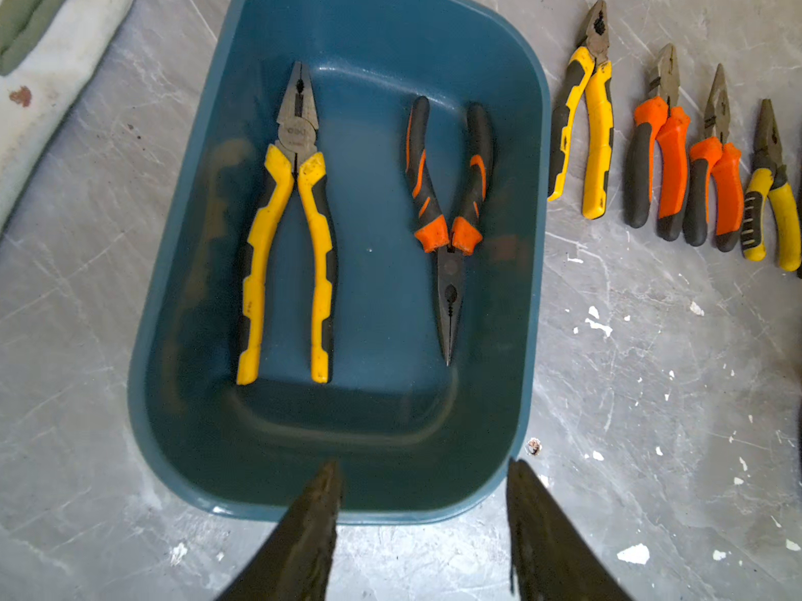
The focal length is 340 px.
> What is the distance that the fingertips are from the pliers @ (292,159)?
about 17.1cm
> How far apart are the fingertips and the teal storage box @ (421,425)?
about 11.5cm
